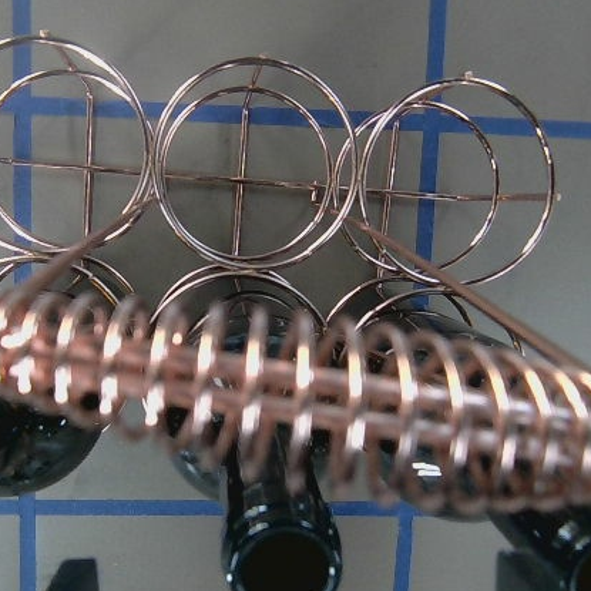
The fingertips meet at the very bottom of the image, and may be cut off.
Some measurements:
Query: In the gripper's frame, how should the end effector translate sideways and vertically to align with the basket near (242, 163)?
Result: The gripper should go 1.3 cm to the left and 13.1 cm up.
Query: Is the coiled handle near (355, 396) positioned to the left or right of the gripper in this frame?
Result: Pretty sure it's right.
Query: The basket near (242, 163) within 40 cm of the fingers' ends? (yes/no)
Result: yes
